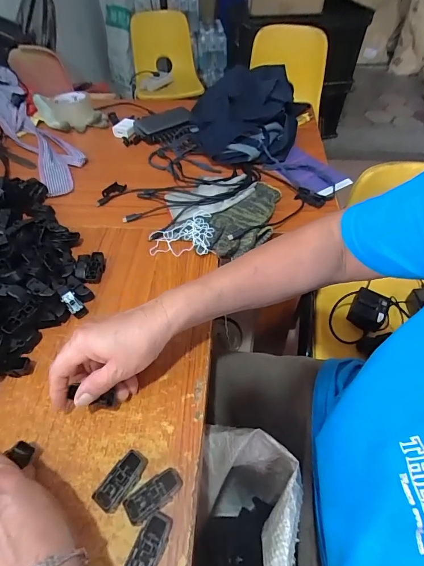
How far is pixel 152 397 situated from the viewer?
0.372 m

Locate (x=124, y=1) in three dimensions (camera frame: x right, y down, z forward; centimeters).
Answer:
(-58.5, -189.3, 223.4)

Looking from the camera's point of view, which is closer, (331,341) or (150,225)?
(150,225)

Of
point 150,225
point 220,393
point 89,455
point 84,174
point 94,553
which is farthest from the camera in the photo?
point 84,174

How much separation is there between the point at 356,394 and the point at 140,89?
1.897 meters

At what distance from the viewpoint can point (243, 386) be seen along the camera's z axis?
18.94 inches

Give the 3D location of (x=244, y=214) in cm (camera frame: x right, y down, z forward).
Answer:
(5.3, -11.0, 53.9)

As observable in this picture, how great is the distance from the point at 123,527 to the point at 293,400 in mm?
248

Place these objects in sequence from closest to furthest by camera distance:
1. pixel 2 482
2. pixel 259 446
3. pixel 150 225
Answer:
pixel 2 482, pixel 259 446, pixel 150 225

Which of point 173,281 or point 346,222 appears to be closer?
point 346,222

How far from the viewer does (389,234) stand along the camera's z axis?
300 millimetres

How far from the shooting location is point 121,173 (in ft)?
2.095

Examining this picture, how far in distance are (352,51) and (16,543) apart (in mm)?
2473

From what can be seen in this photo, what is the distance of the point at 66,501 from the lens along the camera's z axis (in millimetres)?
314

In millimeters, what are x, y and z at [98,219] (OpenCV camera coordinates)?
(-192, -107, 567)

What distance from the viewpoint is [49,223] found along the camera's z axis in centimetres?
53.2

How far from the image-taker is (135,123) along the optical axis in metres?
0.746

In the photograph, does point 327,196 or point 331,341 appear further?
point 331,341

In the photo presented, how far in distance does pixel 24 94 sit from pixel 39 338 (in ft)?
2.234

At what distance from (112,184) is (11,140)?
29.6cm

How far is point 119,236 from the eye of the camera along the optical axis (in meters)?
0.543

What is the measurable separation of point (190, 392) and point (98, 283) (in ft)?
0.686

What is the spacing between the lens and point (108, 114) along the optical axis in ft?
2.614
